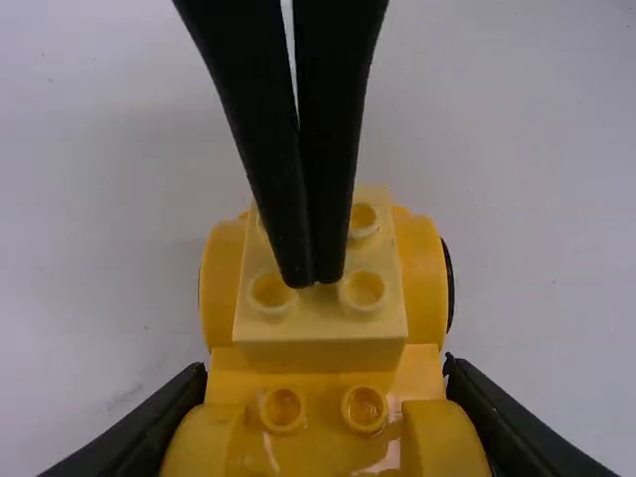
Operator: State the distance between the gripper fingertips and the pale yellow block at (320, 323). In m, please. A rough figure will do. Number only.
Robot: 0.03
